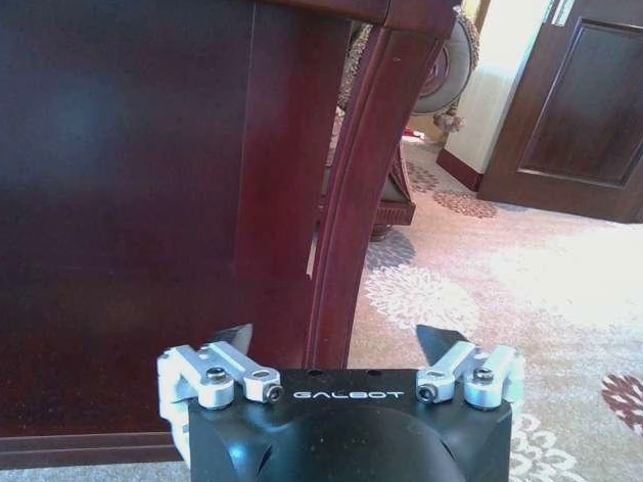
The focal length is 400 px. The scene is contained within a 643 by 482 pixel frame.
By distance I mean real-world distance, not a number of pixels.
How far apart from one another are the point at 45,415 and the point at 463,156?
205.5 centimetres

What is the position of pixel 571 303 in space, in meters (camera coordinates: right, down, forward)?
(0.783, 0.197, 1.251)

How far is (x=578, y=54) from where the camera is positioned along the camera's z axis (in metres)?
1.633

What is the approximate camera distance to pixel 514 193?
191.5cm

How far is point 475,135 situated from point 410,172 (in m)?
0.367

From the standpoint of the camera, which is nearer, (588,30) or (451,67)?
(451,67)

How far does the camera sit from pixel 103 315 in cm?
57.3

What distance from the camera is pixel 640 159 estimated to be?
1.848 meters

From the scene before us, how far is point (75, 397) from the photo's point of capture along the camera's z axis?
0.576m

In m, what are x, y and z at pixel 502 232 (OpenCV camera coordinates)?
(0.735, -0.035, 1.630)

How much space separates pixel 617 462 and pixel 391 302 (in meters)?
0.562

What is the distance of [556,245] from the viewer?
63.42 inches

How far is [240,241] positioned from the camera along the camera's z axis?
51.9 cm

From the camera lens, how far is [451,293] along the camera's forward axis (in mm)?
1185

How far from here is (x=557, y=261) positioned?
4.868 feet

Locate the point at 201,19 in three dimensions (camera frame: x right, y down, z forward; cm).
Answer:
(-15.9, -29.5, 52.7)

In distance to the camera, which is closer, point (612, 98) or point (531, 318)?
point (531, 318)

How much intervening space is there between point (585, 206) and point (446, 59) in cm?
130.6

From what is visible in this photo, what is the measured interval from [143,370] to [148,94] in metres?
0.384

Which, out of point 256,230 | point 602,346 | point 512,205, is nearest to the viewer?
point 256,230

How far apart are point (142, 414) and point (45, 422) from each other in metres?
0.139

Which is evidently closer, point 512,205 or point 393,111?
point 393,111

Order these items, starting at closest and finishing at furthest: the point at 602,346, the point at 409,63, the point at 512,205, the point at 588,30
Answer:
the point at 409,63
the point at 602,346
the point at 588,30
the point at 512,205
